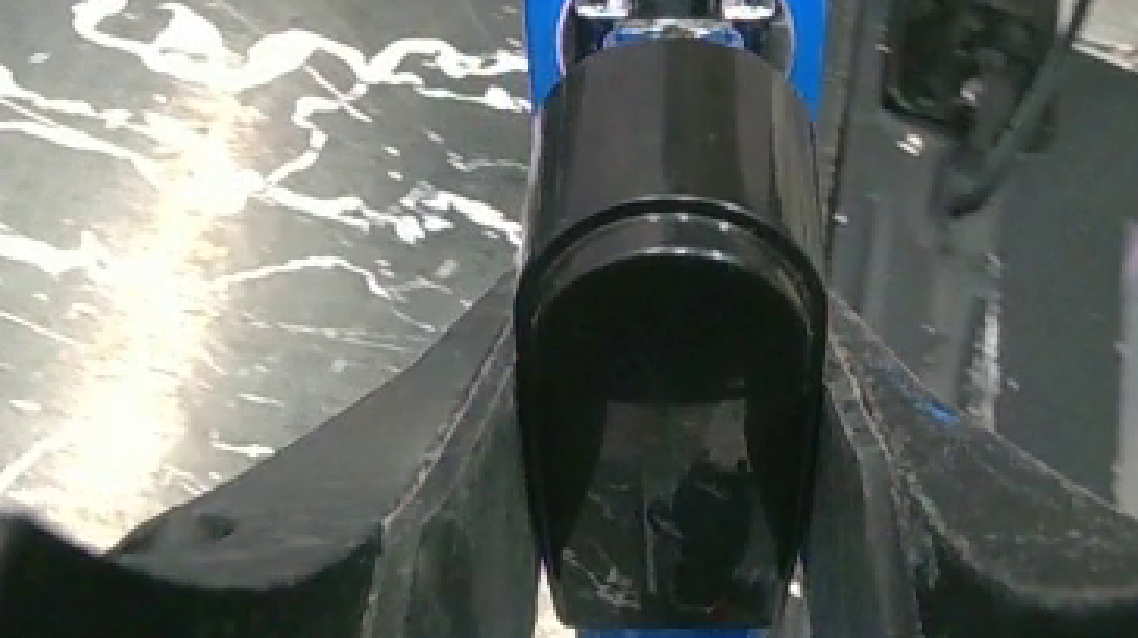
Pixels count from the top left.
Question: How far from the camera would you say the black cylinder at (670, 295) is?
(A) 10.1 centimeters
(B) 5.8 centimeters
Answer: (A)

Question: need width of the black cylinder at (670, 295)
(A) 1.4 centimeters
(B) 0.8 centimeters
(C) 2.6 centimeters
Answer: (C)

